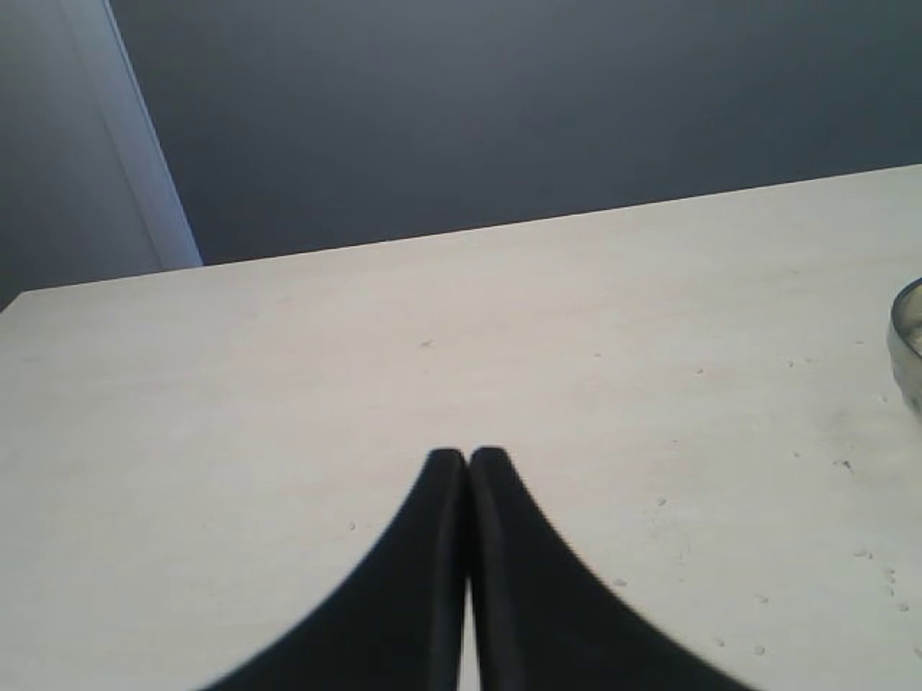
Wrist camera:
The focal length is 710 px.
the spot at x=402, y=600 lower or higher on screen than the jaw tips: Lower.
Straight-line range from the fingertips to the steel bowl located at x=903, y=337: 13.1 inches.
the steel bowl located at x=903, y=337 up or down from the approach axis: Down.
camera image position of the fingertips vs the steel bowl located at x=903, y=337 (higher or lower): Lower.
